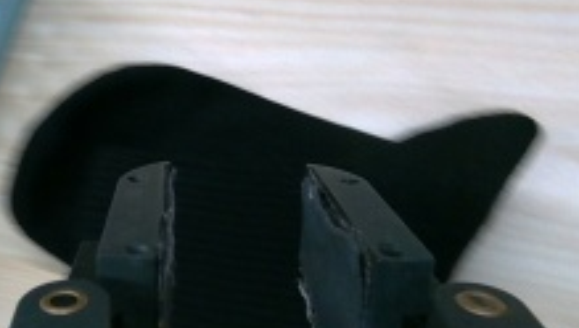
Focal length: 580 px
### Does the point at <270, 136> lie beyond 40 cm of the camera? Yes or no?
No

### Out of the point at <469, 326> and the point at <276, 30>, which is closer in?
point at <469, 326>

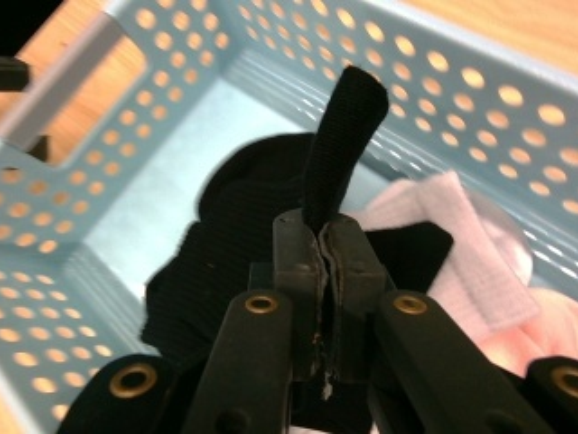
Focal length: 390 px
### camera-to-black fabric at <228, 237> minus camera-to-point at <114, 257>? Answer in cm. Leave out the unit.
-4.1

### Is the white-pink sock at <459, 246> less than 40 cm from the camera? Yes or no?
Yes

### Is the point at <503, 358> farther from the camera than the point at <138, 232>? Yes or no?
No

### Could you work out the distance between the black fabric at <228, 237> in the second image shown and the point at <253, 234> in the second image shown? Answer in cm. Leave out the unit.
1.4

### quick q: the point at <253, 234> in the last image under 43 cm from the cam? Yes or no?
Yes

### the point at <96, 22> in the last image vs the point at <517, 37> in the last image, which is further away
point at <517, 37> in the last image

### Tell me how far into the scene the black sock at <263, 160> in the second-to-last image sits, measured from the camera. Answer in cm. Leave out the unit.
19.6

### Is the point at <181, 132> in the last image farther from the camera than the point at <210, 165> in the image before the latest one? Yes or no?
Yes

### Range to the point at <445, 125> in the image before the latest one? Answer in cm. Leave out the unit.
19.7

